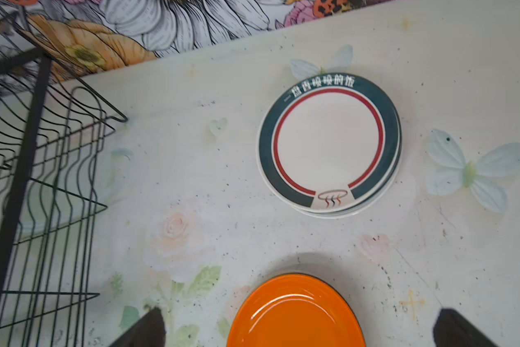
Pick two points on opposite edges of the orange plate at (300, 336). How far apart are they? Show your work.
Actual size ~ 14.7 cm
Edge pixels: (228, 336), (363, 336)
Size in the image = 363 - 228 = 135 px
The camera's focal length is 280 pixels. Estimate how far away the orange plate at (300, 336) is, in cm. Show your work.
Depth = focal length * actual size / size in the image = 280 * 14.7 / 135 = 30.5 cm
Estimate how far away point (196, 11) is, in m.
0.472
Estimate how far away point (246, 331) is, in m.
0.312
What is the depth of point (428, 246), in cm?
31.2
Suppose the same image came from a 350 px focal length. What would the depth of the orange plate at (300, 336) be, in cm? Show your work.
Depth = focal length * actual size / size in the image = 350 * 14.7 / 135 = 38.1 cm
